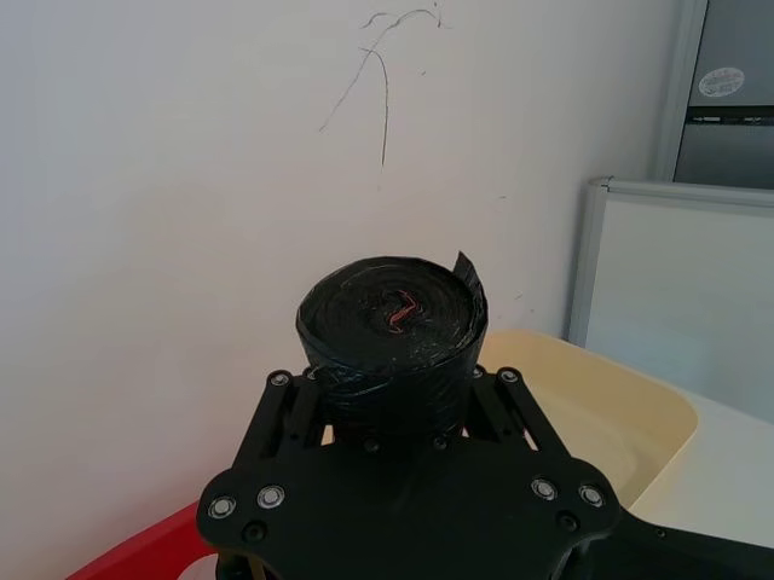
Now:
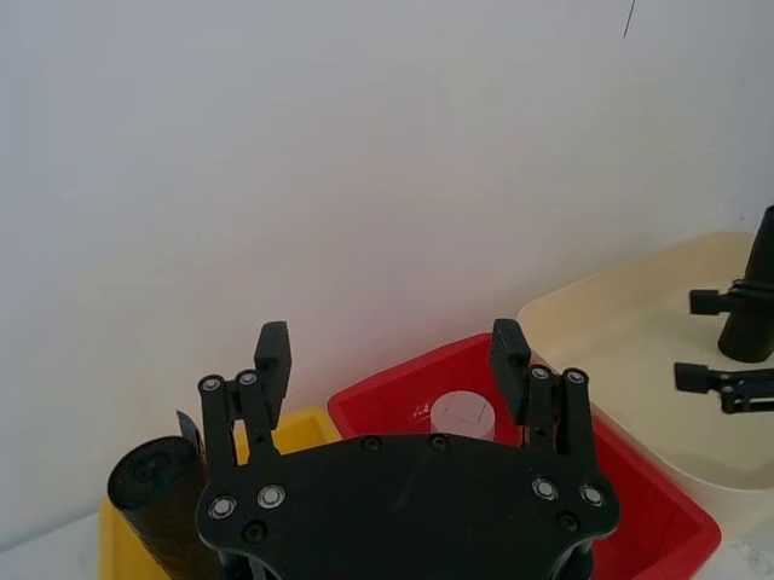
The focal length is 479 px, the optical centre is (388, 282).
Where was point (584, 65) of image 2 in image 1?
[346, 193]
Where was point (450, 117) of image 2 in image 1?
[203, 248]
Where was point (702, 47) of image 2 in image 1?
[459, 175]
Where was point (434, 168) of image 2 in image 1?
[192, 299]
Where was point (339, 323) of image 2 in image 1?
[88, 478]
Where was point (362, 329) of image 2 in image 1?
[122, 479]
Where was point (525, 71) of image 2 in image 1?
[283, 201]
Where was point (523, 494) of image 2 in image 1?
on the gripper
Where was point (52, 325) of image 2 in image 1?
out of view
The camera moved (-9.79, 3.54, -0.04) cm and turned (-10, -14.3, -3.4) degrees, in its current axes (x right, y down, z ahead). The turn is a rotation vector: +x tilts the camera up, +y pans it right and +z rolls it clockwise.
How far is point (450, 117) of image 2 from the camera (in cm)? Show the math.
Same point in image 1: (203, 248)
Lens distortion: small
Without the rotation = (203, 248) rotated by (10, 14.3, 3.4) degrees = (332, 159)
Parallax in x = 332 - 450 = -118 px
Pixels from centre = 332 - 388 = -56 px
Depth = (focal length · move right - pixels from centre · move ahead) / parallax = (479 · (-9.79) - (-56) · (-0.04)) / (-118) = (-4689.41 - 2.24) / (-118) = -4691.65 / (-118) = 39.8 cm
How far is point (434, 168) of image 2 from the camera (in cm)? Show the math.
Same point in image 1: (192, 299)
Lens distortion: small
Without the rotation = (192, 299) rotated by (10, 14.3, 3.4) degrees = (322, 209)
Parallax in x = 322 - 434 = -112 px
Pixels from centre = 322 - 388 = -66 px
Depth = (focal length · move right - pixels from centre · move ahead) / parallax = (479 · (-9.79) - (-66) · (-0.04)) / (-112) = (-4689.41 - 2.64) / (-112) = -4692.05 / (-112) = 41.9 cm
